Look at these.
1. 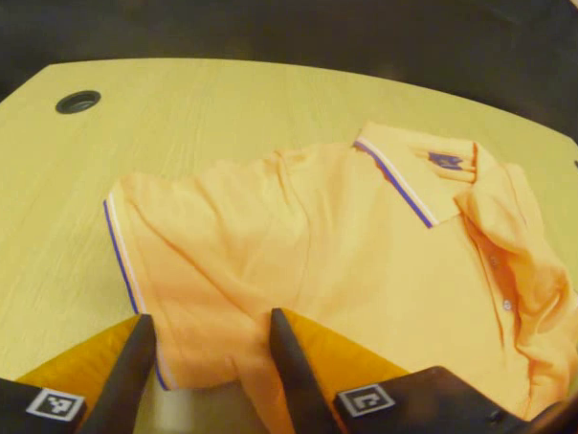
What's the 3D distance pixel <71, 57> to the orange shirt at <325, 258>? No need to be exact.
52 centimetres
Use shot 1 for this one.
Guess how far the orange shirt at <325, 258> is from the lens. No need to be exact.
19 centimetres
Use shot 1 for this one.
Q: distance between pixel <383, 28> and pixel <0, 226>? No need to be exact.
54 centimetres
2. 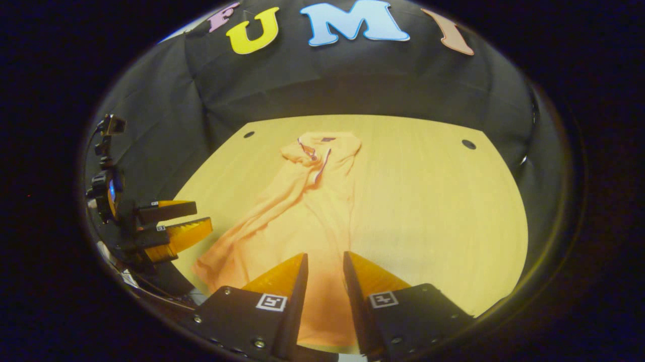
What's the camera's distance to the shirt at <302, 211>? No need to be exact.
28 centimetres
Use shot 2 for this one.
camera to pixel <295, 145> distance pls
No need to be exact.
46 centimetres
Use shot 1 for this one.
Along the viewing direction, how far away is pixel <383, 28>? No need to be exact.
36 centimetres
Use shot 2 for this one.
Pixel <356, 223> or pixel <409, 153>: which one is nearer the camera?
pixel <356, 223>
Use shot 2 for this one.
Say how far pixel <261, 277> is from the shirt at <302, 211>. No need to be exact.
19 centimetres
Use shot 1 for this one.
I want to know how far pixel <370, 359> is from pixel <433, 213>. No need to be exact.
17 centimetres
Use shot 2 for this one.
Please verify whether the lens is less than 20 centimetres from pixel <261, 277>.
yes
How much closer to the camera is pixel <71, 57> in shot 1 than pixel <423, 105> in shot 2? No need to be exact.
10 centimetres
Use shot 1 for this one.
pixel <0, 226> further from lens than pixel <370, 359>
yes
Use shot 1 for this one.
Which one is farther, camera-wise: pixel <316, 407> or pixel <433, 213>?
pixel <433, 213>
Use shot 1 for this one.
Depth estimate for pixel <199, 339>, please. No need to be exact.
14 centimetres
